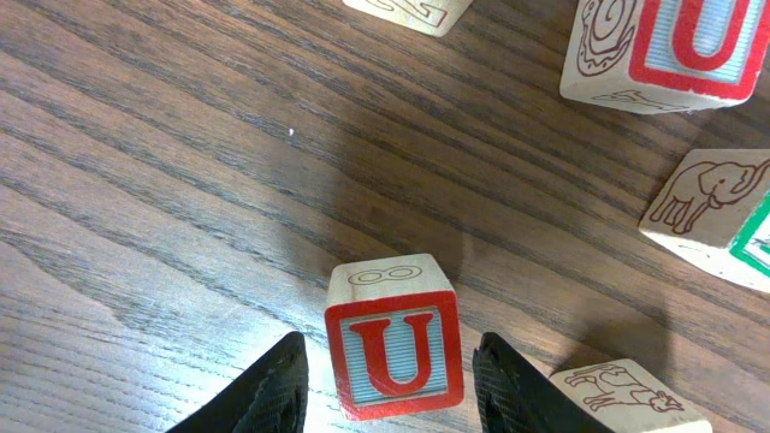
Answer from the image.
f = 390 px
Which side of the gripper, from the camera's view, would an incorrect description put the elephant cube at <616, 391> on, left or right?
Left.
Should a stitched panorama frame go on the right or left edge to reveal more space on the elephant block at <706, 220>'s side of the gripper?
Right.
